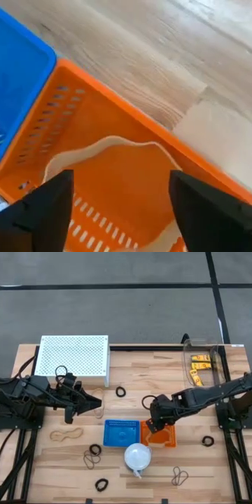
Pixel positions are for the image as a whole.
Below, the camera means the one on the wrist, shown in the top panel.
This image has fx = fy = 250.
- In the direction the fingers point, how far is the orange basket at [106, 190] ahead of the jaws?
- roughly 3.8 in
